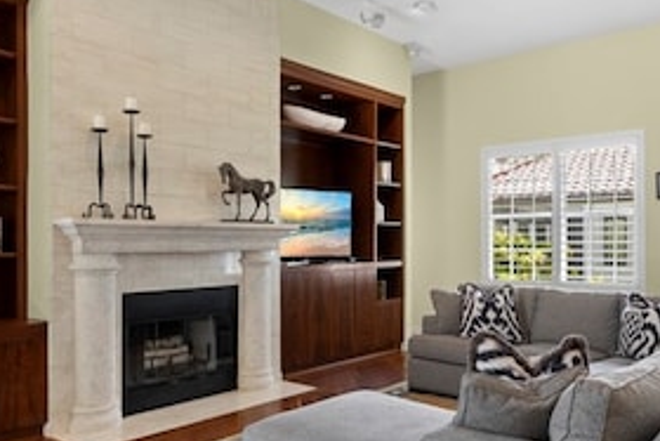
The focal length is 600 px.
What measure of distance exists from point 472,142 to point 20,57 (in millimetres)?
5002

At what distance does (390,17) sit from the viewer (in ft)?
19.2

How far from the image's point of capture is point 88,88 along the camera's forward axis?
394 cm

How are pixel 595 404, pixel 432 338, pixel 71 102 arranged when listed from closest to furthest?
1. pixel 595 404
2. pixel 71 102
3. pixel 432 338

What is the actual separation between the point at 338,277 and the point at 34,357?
296 cm

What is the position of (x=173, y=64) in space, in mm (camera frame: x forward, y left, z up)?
(4452, 1140, 1112)

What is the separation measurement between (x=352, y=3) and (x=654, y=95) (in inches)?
121

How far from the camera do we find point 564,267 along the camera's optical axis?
6515 mm

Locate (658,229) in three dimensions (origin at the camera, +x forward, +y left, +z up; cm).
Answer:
(593, -321, -11)

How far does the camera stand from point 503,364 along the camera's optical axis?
259 cm

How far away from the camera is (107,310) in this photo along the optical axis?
12.5 ft

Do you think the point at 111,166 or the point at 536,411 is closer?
the point at 536,411

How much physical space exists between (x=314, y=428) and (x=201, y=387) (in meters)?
2.46

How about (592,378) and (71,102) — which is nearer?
(592,378)

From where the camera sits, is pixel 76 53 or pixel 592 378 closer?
pixel 592 378

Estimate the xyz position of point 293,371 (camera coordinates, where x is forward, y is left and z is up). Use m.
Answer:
(5.47, 0.34, -1.40)

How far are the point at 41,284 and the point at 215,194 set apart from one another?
58.5 inches

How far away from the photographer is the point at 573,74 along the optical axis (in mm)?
6514

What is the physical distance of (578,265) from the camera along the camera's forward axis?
21.1ft

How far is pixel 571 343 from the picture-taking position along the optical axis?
2.61 metres

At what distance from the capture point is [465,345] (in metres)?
4.49

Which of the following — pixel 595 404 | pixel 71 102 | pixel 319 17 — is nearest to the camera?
pixel 595 404

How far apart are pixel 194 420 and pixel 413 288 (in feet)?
13.7
